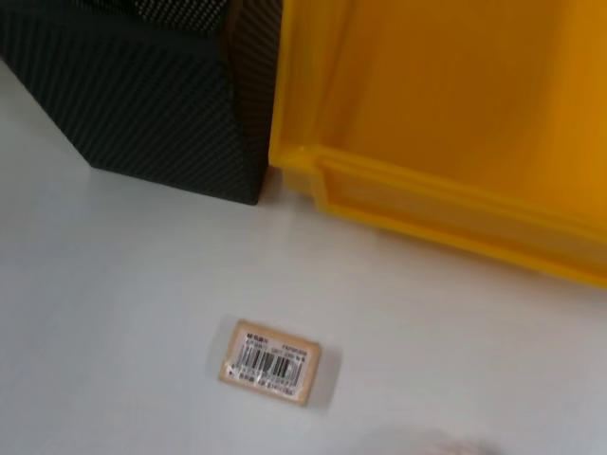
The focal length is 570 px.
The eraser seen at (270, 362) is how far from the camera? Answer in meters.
It's roughly 0.203 meters from the lens.
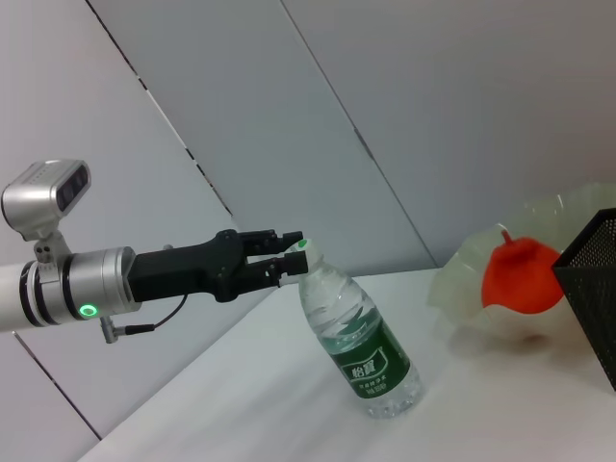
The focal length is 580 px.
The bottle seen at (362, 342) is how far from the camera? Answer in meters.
It's roughly 0.511 meters from the lens.
